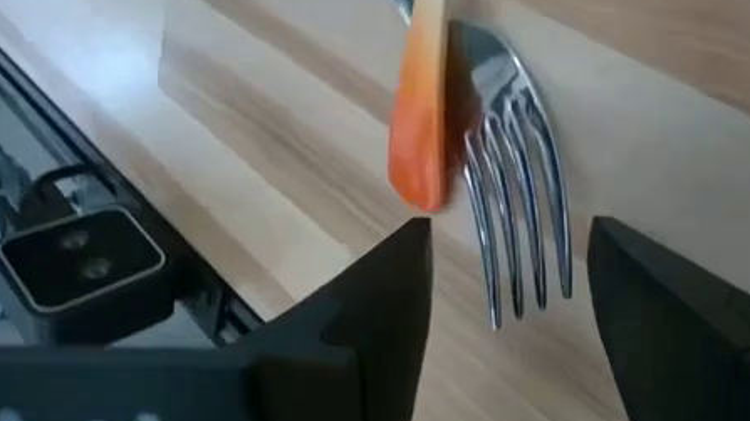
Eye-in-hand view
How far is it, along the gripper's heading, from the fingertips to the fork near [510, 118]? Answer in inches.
0.7 inches
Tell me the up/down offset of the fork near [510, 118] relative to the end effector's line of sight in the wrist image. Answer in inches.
Up by 0.8 inches
